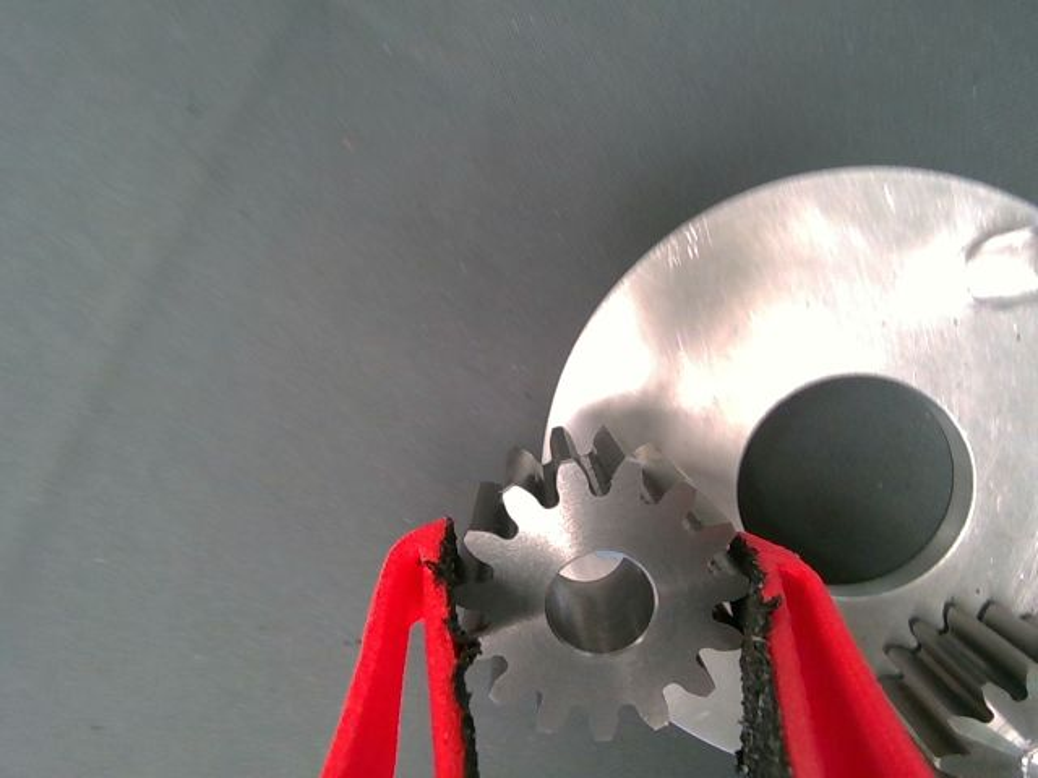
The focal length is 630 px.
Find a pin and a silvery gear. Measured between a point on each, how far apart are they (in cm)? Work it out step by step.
Pin: at (1006, 268), depth ≈ 11.7 cm
Silvery gear: at (536, 624), depth ≈ 8.5 cm
Difference in the image plane ≈ 10.4 cm
Depth difference = 11.7 - 8.5 = 3.2 cm
Distance = √(difference in the image plane² + depth difference²) = √(10.4² + 3.2²) = 10.9 cm
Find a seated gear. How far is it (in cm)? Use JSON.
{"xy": [957, 665], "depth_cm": 12.4}
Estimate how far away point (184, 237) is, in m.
0.151
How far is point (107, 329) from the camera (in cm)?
15.6
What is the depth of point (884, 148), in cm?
13.6
